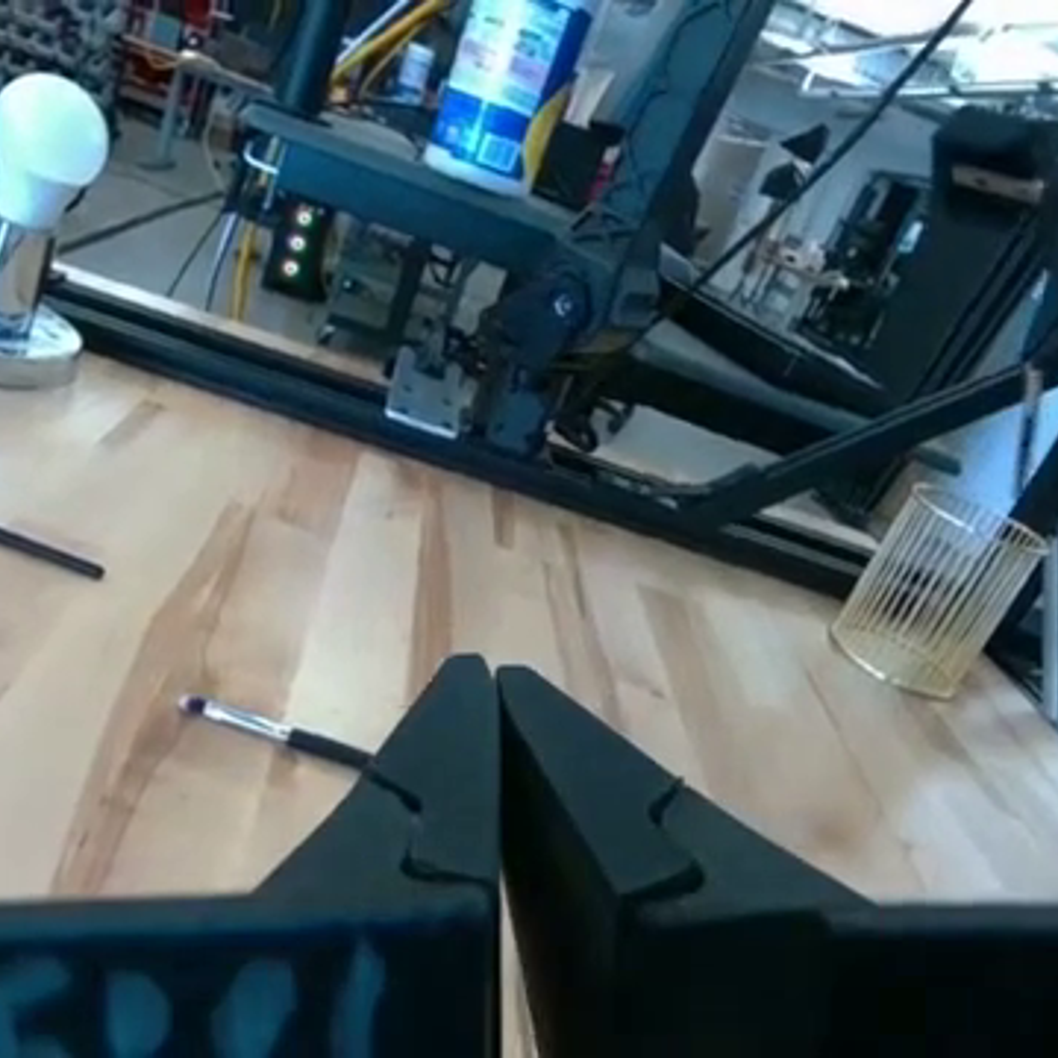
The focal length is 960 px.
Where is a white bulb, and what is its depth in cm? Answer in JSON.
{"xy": [45, 116], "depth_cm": 47.7}
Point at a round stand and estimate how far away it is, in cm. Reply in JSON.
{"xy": [33, 362], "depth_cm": 51.4}
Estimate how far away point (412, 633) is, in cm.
42.5
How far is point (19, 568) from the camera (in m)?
0.368
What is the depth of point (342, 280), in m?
3.552
